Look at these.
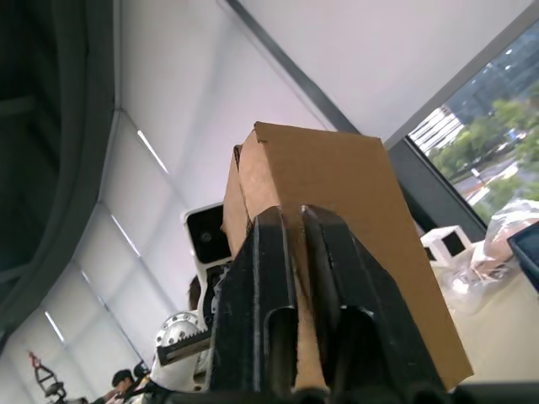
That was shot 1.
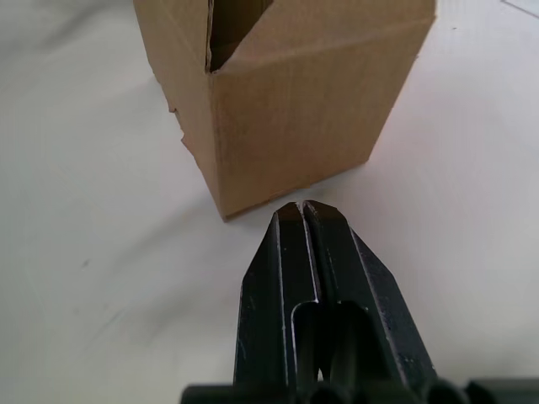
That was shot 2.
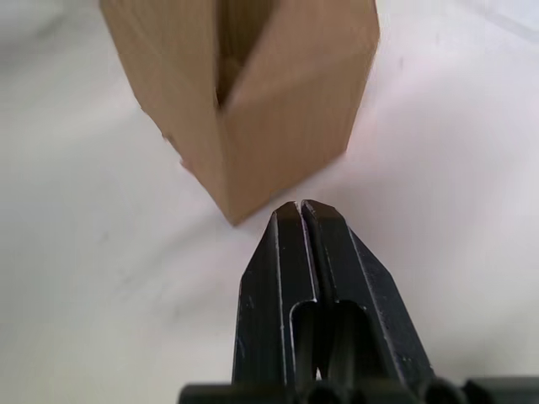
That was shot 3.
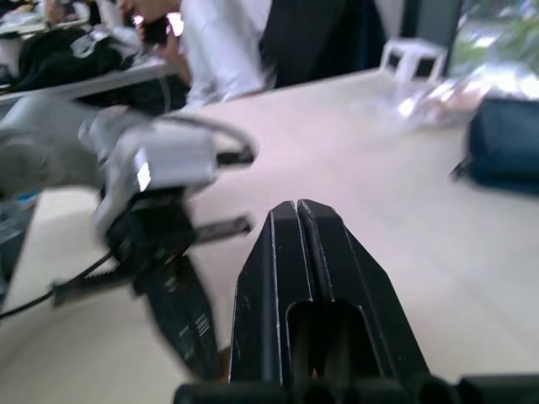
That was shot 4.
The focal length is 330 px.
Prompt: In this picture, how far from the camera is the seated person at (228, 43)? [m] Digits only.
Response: 0.921

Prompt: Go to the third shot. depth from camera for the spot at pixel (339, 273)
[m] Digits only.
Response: 0.064

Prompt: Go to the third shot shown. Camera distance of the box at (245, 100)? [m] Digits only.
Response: 0.094

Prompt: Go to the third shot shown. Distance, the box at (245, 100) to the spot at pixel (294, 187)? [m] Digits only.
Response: 0.062

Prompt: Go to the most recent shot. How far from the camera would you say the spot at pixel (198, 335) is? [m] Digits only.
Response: 0.167

